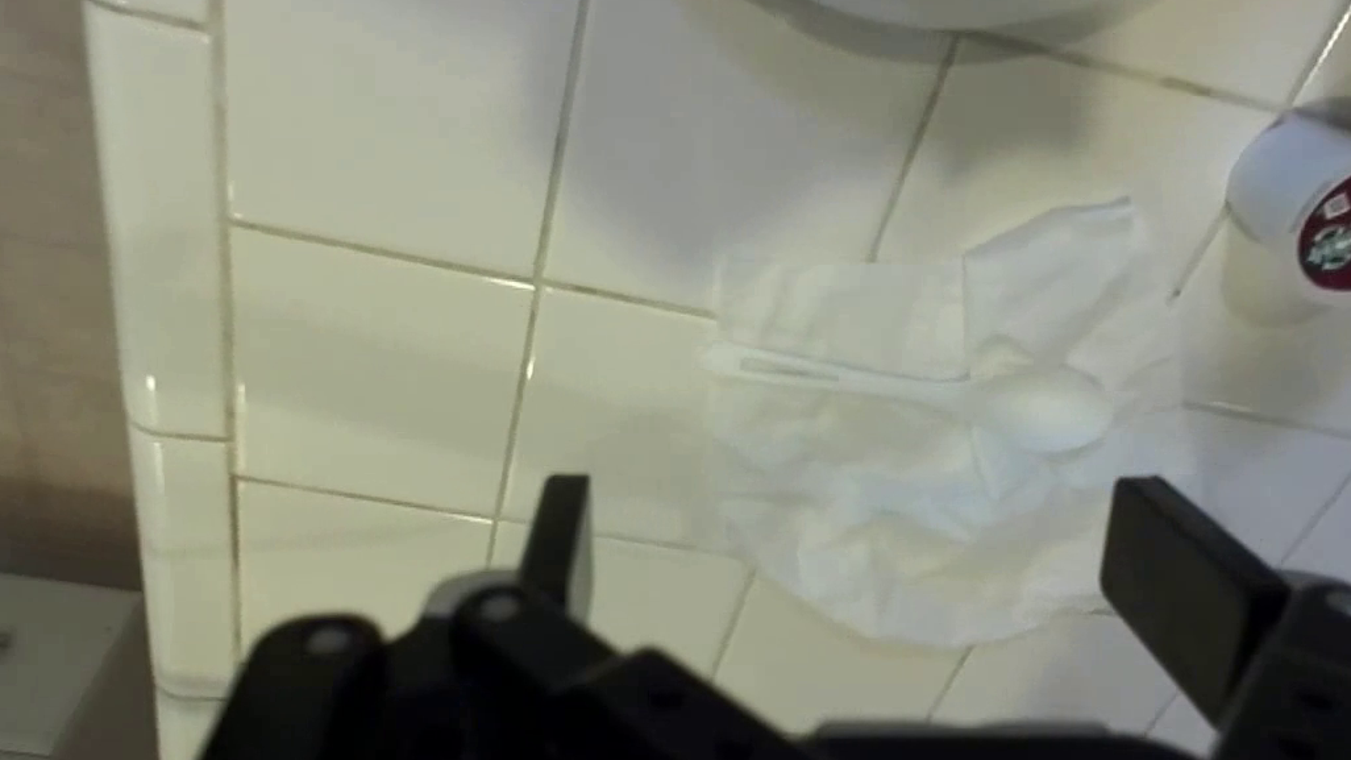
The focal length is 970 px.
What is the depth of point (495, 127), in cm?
30.2
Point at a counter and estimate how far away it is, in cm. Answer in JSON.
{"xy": [382, 376], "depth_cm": 35.4}
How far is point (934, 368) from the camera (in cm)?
35.6
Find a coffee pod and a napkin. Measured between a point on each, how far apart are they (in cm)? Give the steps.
Coffee pod: at (1317, 196), depth ≈ 28.4 cm
Napkin: at (947, 548), depth ≈ 40.7 cm
Gap in the image plane ≈ 14.2 cm
Depth gap = 40.7 - 28.4 = 12.3 cm
Total distance = √(gap in the image plane² + depth gap²) = √(14.2² + 12.3²) = 18.8 cm
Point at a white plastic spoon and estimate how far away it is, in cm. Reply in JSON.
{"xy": [1046, 411], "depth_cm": 36.4}
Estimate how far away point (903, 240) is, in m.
0.328
